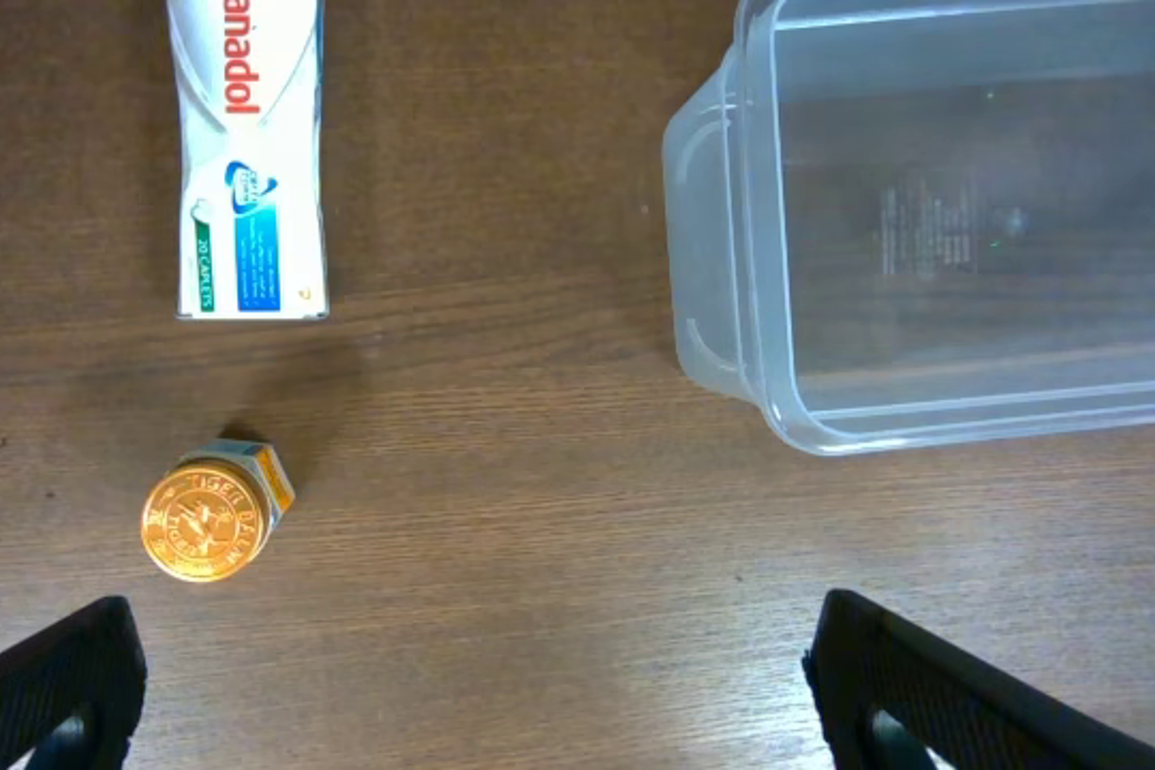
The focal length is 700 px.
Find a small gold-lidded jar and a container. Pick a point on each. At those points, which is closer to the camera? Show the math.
Small gold-lidded jar: at (221, 499), depth ≈ 22.0 cm
Container: at (916, 148), depth ≈ 28.5 cm
Compare the depths: 22.0 < 28.5
Answer: small gold-lidded jar
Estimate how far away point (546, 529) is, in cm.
28.5
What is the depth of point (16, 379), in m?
0.262
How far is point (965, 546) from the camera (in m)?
0.302
